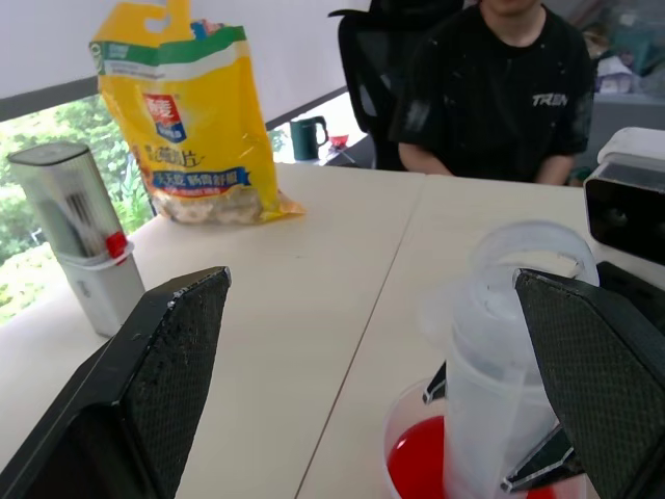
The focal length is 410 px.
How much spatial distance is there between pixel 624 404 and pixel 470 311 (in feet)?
0.17

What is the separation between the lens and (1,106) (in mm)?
582

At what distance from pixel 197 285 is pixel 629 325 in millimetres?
79

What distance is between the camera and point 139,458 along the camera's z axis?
6.1cm

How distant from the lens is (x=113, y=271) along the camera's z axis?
373 millimetres

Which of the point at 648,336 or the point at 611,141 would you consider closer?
the point at 648,336

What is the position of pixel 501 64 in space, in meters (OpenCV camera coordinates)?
(0.367, -0.408, 0.878)

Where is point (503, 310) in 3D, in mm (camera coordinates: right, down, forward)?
(47, 16, 113)

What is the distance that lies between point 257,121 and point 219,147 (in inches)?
2.37

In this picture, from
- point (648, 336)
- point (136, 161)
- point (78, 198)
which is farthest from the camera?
point (136, 161)

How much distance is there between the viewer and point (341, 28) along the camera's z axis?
108.6cm

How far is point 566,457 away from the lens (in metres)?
0.11

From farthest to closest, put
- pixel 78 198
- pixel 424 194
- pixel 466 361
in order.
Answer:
pixel 424 194, pixel 78 198, pixel 466 361

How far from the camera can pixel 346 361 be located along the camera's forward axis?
0.37 metres

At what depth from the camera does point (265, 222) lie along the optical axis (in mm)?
594

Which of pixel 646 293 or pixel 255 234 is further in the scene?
pixel 255 234

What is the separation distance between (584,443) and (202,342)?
0.246 feet

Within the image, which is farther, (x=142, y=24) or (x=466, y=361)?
(x=142, y=24)

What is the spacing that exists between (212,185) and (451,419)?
453mm

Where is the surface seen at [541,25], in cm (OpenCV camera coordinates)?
(44.4, -48.2, 85.3)

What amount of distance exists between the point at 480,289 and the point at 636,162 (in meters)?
0.09

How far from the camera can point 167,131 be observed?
1.629 feet

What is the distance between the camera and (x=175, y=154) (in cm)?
51.2
